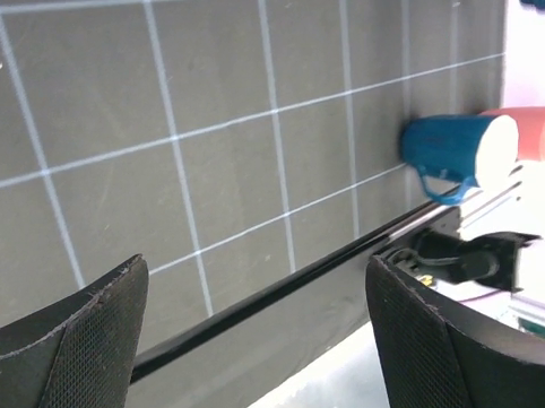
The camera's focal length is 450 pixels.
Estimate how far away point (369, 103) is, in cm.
51.2
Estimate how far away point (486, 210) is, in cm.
74.3
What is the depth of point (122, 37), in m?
0.331
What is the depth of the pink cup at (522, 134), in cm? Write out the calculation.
True size ≈ 7.4 cm
Endpoints: (522, 106), (522, 159)
Size in the image = 159 − 106 = 53 px
Depth = focal length × true size / size in the image = 450 × 7.4 / 53 = 62.8 cm
